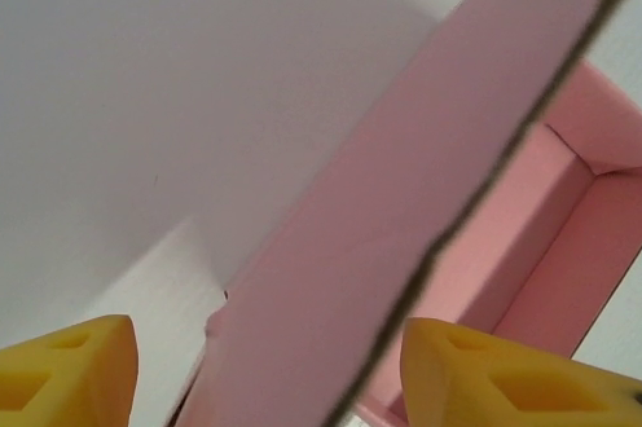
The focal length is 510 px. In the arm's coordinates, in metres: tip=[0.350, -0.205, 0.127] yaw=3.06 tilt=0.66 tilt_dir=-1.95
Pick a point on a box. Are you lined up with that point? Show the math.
Box: at (585, 193)
Spot straight below the gripper: (215, 287)
Error right in the image ~ 0.170 m
Error up in the image ~ 0.041 m
Image right, in the arm's axes = (cos(yaw), sin(yaw)) = (cos(3.06), sin(3.06)) = (-0.997, 0.082)
Image up, in the arm's axes = (-sin(yaw), cos(yaw)) = (-0.082, -0.997)
Move = error right * image right + error up * image up = 0.170 * (-0.997, 0.082) + 0.041 * (-0.082, -0.997) = (-0.173, -0.027) m
Target = tip + move = (0.350, -0.205) + (-0.173, -0.027) = (0.177, -0.232) m
Length of the move = sqrt((-0.173)**2 + (-0.027)**2) = 0.175 m
Lined up (within 0.02 m)? 0.175 >= 0.02, so no
